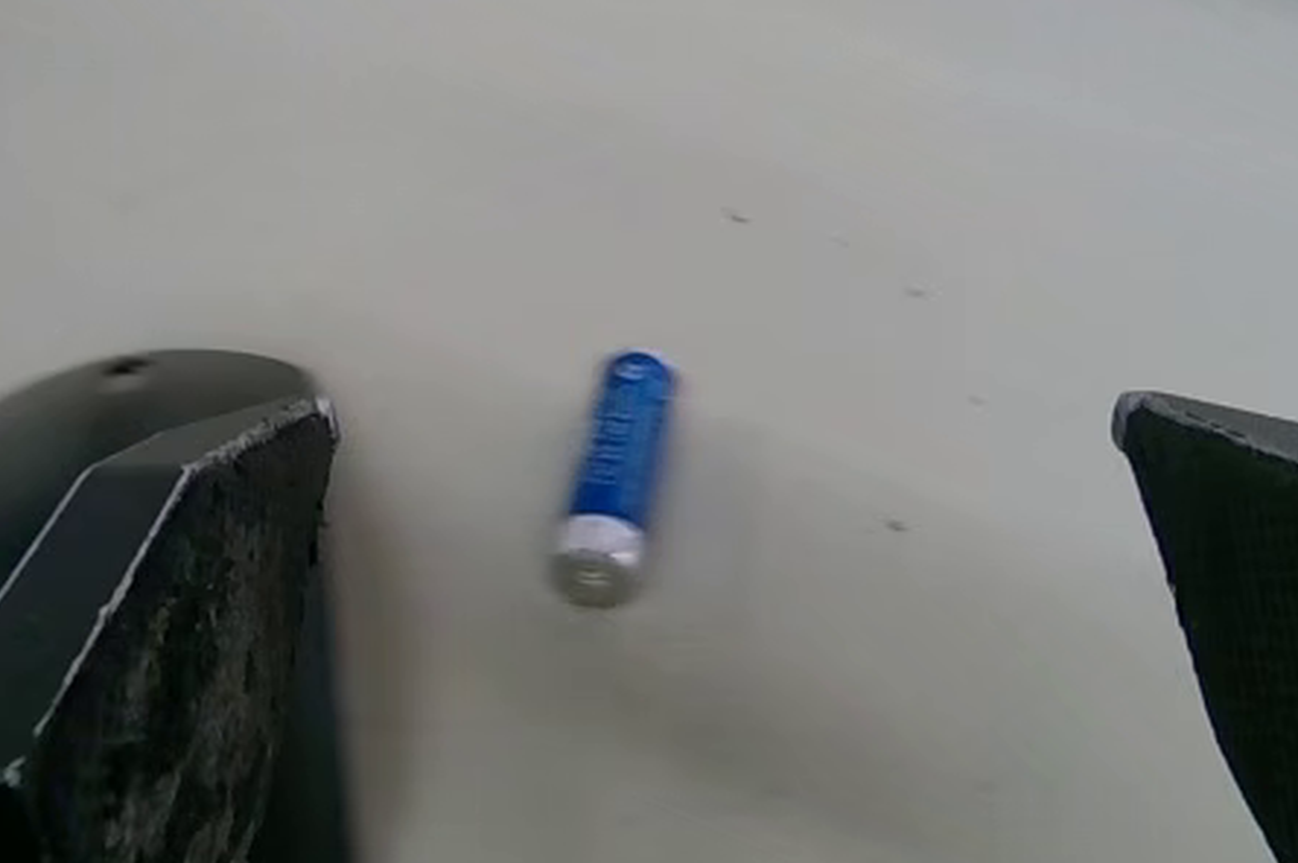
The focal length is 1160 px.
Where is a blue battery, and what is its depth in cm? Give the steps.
Location: (599, 552)
Edge pixels: (577, 470), (654, 487)
Span in the image = sqrt((654 - 577)**2 + (487 - 470)**2) = 79 px
True span ~ 1.3 cm
Depth = focal length * true span / span in the image = 1160 * 1.3 / 79 = 19.1 cm
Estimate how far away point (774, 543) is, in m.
0.191
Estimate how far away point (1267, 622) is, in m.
0.080
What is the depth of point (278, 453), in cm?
8.9
